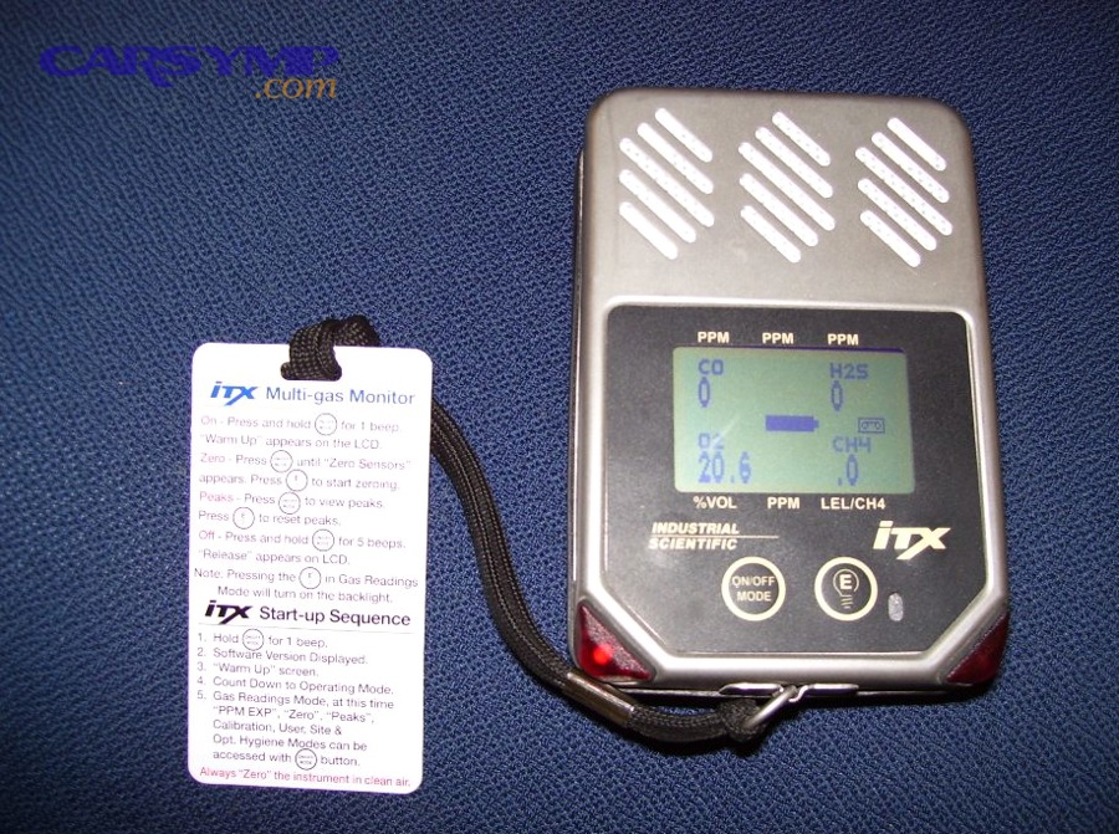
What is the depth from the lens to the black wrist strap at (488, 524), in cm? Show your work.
Edges: (289, 342), (700, 744)
True size across the view ~ 12.2 cm
Size in the image = sqrt((700 - 289)**2 + (744 - 342)**2) = 575 px
Focal length ~ 1160 px
Depth = focal length * true size / size in the image = 1160 * 12.2 / 575 = 24.6 cm
